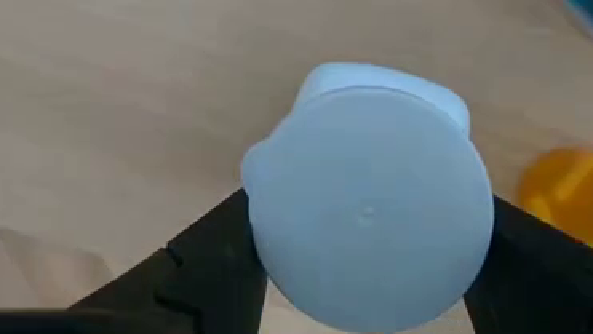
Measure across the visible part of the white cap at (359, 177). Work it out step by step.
True size ≈ 4.1 cm
Endpoints: (328, 90), (412, 326)
Size in the image = √((412 − 328)² + (326 − 90)²) = 251 px
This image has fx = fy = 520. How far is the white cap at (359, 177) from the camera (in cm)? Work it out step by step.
Depth = focal length × true size ÷ size in the image = 520 × 4.1 ÷ 251 = 8.5 cm
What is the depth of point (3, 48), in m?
0.16
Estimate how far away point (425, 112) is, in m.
0.08
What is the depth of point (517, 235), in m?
0.08
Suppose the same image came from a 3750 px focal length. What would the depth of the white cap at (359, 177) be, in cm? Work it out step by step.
Depth = focal length × true size ÷ size in the image = 3750 × 4.1 ÷ 251 = 61.3 cm
